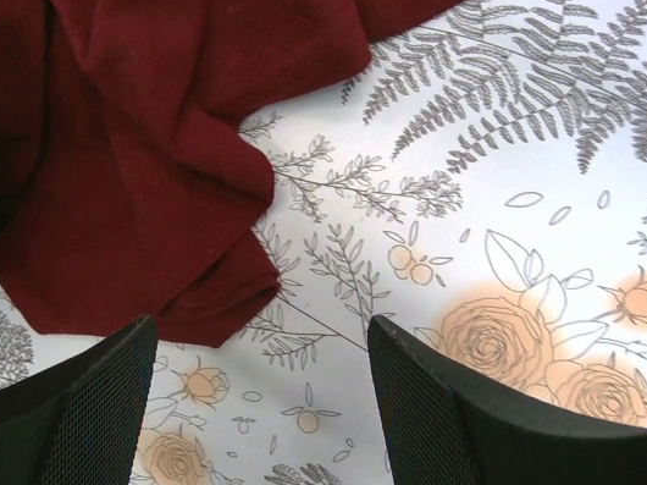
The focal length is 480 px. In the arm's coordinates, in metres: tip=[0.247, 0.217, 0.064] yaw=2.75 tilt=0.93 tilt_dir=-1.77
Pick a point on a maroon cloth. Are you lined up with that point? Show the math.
Maroon cloth: at (109, 82)
Where the gripper would land if lowered vertically: (294, 316)
Offset right in the picture ≈ -0.048 m
Offset up in the picture ≈ 0.080 m
Picture right, in the arm's axes = (cos(yaw), sin(yaw)) = (cos(2.75), sin(2.75)) = (-0.924, 0.382)
Picture up, in the arm's axes = (-sin(yaw), cos(yaw)) = (-0.382, -0.924)
Move = offset right · picture right + offset up · picture up = -0.048 · (-0.924, 0.382) + 0.080 · (-0.382, -0.924) = (0.014, -0.092) m
Target = tip + move = (0.247, 0.217) + (0.014, -0.092) = (0.261, 0.125) m
Length of the move = √(0.014² + (-0.092)²) = 0.093 m
Lined up (within 0.02 m)? 0.093 ≥ 0.02, so no
